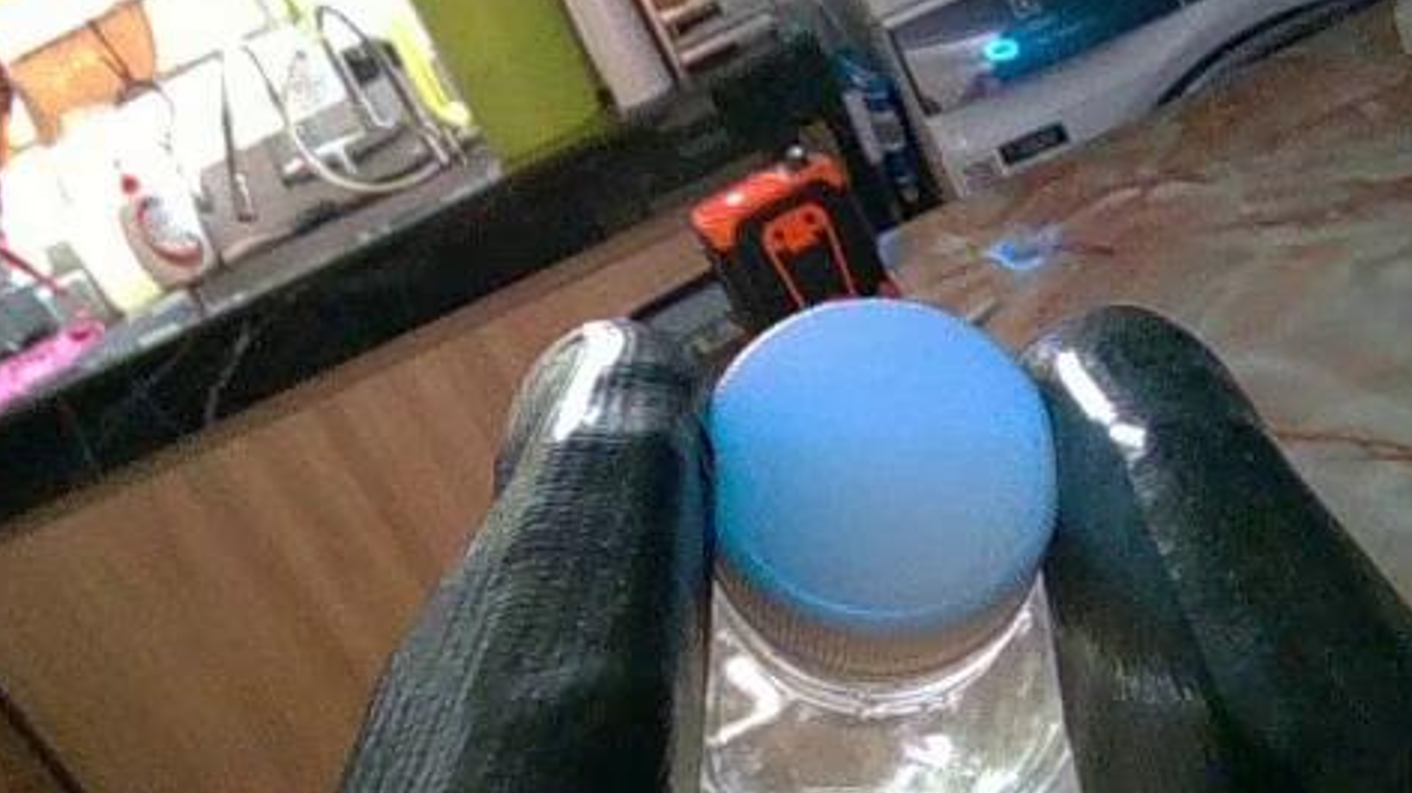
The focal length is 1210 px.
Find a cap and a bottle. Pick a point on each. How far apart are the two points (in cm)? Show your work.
Cap: at (883, 444), depth ≈ 9.3 cm
Bottle: at (943, 450), depth ≈ 9.3 cm
Offset in the image plane ≈ 0.5 cm
Depth offset = 9.3 - 9.3 = 0.0 cm
Total distance = √(offset in the image plane² + depth offset²) = √(0.5² + 0.0²) = 0.5 cm
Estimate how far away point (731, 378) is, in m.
0.10
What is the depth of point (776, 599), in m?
0.09
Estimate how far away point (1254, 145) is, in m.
0.64
